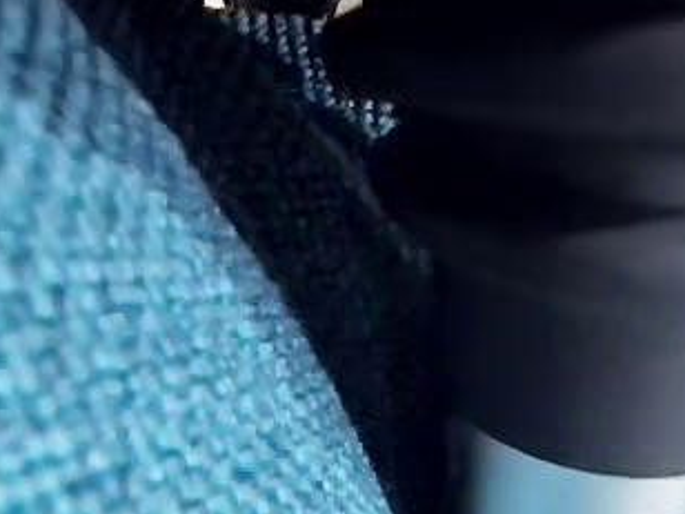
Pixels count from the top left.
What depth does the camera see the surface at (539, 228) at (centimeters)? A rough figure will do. 7 centimeters
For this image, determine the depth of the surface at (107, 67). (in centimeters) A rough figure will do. 7 centimeters
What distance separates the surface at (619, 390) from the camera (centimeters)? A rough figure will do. 7 centimeters
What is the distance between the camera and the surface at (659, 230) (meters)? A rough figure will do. 0.07 meters
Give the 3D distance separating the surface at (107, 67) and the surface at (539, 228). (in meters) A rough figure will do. 0.05 meters
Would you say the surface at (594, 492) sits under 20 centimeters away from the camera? Yes
